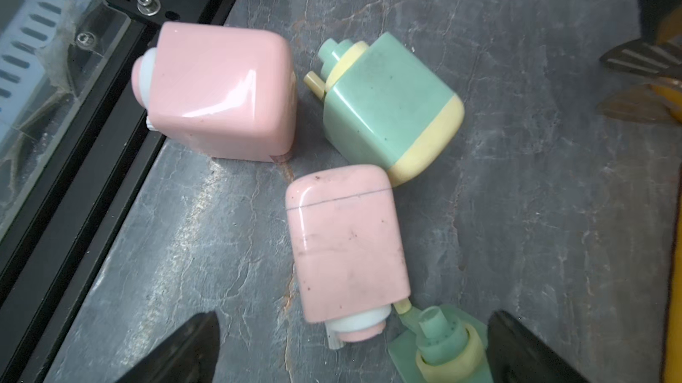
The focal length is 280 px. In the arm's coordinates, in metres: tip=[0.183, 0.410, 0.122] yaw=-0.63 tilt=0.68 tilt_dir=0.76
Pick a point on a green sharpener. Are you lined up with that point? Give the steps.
Green sharpener: pixel (441, 352)
Spot straight below the gripper: (342, 301)
Offset right in the image ~ 0.050 m
Offset up in the image ~ -0.025 m
Image right, in the arm's axes = (cos(yaw), sin(yaw)) = (cos(-0.63), sin(-0.63)) = (0.808, -0.589)
Image up, in the arm's axes = (-sin(yaw), cos(yaw)) = (0.589, 0.808)
Move = offset right * image right + offset up * image up = 0.050 * (0.808, -0.589) + (-0.025) * (0.589, 0.808) = (0.026, -0.050) m
New position = tip + move = (0.183, 0.410) + (0.026, -0.050) = (0.209, 0.360) m
Distance to move = sqrt(0.026**2 + (-0.050)**2) = 0.056 m
Lined up (within 0.02 m)? 0.056 >= 0.02, so no
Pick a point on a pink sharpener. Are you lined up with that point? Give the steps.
Pink sharpener: pixel (345, 246)
Spot straight below the gripper: (342, 301)
Offset right in the image ~ 0.001 m
Offset up in the image ~ 0.022 m
Image right, in the arm's axes = (cos(yaw), sin(yaw)) = (cos(-0.63), sin(-0.63)) = (0.808, -0.589)
Image up, in the arm's axes = (-sin(yaw), cos(yaw)) = (0.589, 0.808)
Move = offset right * image right + offset up * image up = 0.001 * (0.808, -0.589) + 0.022 * (0.589, 0.808) = (0.014, 0.017) m
New position = tip + move = (0.183, 0.410) + (0.014, 0.017) = (0.197, 0.427) m
Distance to move = sqrt(0.014**2 + 0.017**2) = 0.022 m
Lined up (within 0.02 m)? 0.022 >= 0.02, so no
